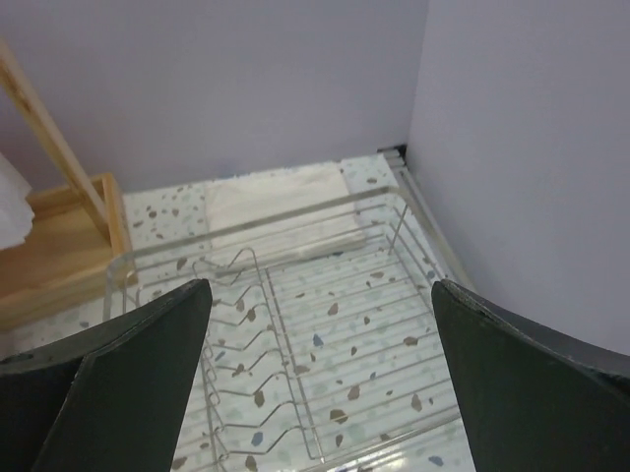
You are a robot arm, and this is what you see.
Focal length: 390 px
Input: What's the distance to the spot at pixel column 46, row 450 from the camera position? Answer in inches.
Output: 2.7 inches
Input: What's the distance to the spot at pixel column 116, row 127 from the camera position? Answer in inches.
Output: 25.6 inches
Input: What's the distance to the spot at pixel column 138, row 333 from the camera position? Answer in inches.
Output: 3.7 inches
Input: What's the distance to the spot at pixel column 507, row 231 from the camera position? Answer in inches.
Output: 20.2 inches
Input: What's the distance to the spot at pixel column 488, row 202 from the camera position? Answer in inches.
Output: 21.5 inches
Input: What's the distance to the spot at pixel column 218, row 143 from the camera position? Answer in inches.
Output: 28.2 inches
